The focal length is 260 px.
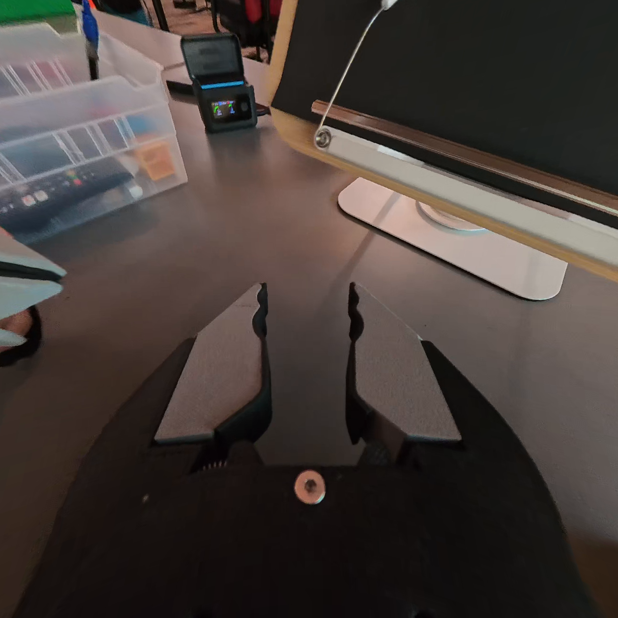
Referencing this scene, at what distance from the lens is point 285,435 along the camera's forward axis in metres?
0.16

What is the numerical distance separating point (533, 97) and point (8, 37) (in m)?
0.49

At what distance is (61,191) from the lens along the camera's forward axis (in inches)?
9.24

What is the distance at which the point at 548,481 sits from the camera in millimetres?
151

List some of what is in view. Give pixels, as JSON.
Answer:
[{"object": "clear plastic bin", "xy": [83, 150]}]

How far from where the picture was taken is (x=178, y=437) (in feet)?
0.20

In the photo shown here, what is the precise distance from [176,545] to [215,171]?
360 millimetres

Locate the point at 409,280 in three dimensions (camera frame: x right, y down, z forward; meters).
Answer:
(0.090, -0.025, 0.232)

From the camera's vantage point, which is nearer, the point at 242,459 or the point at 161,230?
the point at 242,459

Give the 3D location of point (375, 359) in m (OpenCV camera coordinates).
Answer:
(0.022, 0.016, 0.085)

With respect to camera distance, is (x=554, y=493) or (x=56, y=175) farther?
(x=56, y=175)

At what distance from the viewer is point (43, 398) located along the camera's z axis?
0.554 feet

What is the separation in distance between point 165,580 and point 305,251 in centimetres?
23.2

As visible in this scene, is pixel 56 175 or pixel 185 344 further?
pixel 56 175

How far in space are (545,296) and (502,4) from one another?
0.651 feet

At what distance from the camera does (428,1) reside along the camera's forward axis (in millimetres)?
146

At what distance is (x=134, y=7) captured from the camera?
9.487 feet

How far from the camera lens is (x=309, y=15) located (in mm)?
177
